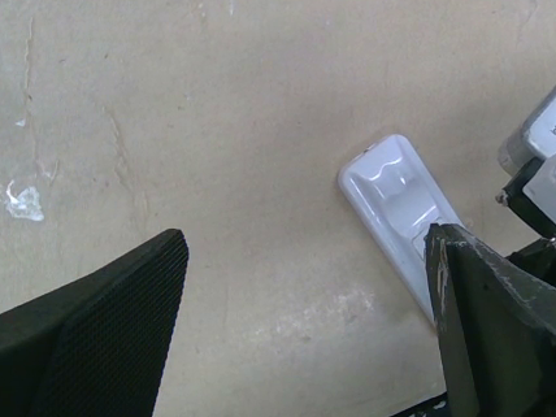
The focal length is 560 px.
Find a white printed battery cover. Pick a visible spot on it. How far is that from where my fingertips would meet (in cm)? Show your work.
Where the fingertips would meet: at (313, 233), depth ≈ 14.8 cm
White printed battery cover: at (386, 182), depth ≈ 31.9 cm
Ahead = object depth − fingertip depth = 31.9 − 14.8 = 17.1 cm
Right of the fingertips ≈ 3.2 cm
Down from the fingertips ≈ -0.1 cm
Total distance = √(ahead² + right² + down²) = √(17.1² + 3.2² + (-0.1)²) = 17.4 cm
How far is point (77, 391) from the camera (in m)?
0.088
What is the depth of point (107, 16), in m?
0.296
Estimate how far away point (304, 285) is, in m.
0.323
